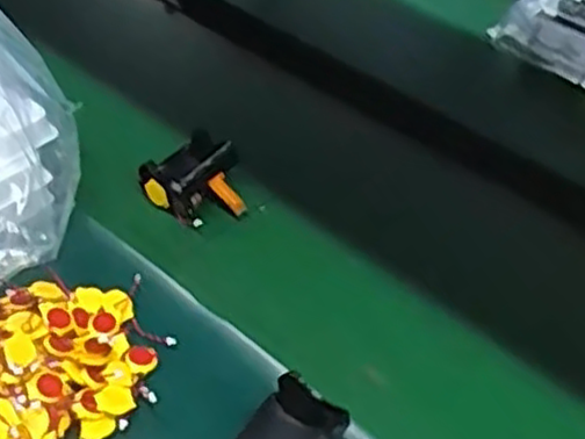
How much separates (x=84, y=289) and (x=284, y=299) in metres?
0.15

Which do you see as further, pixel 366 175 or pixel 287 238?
pixel 366 175

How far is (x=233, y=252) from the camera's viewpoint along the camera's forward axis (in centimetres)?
62.6

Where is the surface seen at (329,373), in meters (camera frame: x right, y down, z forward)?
(0.023, 0.104, 0.576)

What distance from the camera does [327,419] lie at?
48.8cm

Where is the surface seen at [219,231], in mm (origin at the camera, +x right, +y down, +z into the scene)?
(-56, 9, 632)

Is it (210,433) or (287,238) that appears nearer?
(210,433)

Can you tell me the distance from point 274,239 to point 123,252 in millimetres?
117

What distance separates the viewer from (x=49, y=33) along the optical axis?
56.36 inches

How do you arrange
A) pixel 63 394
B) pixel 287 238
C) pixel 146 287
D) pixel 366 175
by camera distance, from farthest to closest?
1. pixel 366 175
2. pixel 287 238
3. pixel 146 287
4. pixel 63 394

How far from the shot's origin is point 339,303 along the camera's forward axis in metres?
0.60

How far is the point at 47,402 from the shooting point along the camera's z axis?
477mm

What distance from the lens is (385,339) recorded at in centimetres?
57.7

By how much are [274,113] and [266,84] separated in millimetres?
37

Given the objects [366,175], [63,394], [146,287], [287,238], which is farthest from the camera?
[366,175]

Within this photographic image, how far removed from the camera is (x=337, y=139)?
35.10 inches

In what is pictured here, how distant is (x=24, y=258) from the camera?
1.799 feet

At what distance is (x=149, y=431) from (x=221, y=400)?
4.7 centimetres

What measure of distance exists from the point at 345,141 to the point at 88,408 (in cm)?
48.0

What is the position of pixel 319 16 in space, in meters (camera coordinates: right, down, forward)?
(0.039, -0.298, 1.224)

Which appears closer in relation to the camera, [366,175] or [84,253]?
[84,253]

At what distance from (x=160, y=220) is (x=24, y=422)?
21.6cm

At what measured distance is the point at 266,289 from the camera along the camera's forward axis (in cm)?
61.4
